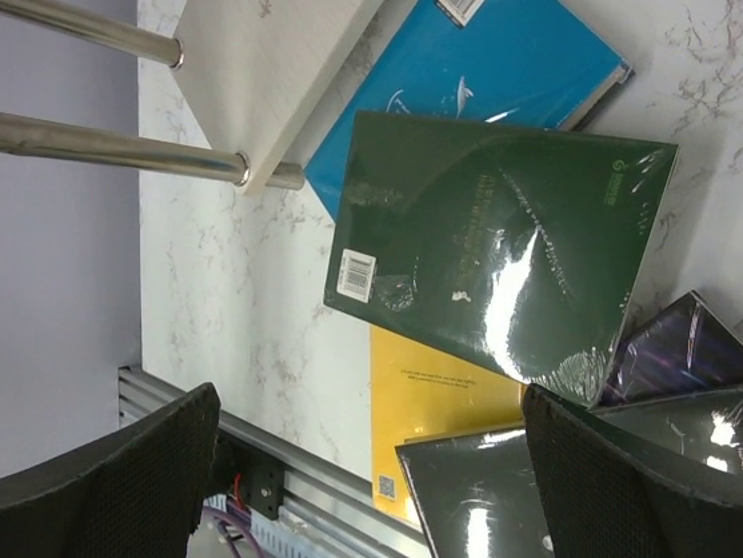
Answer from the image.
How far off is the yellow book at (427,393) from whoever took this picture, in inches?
about 16.2 in
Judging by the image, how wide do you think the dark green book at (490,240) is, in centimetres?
about 14.7 cm
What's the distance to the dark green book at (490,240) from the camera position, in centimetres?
about 32.6 cm
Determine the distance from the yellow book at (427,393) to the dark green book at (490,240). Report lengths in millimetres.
about 140 mm
